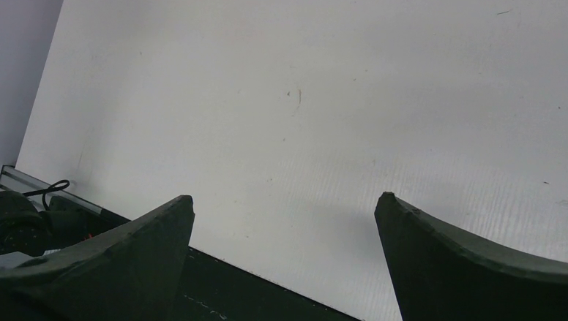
Pick the farther one: the surface at [9, 12] or the surface at [551, 284]. The surface at [9, 12]
Along the viewing direction, how far away is the surface at [292, 296]? Use inches. 14.6 inches
If you measured from the camera, would the surface at [511, 157] or the surface at [229, 242] be closer? The surface at [511, 157]
Say the depth of the surface at [559, 161]. Use inches. 11.1 inches
Tell me how far into the scene the surface at [296, 178] sits, measured from the camera. Use inches. 15.3 inches
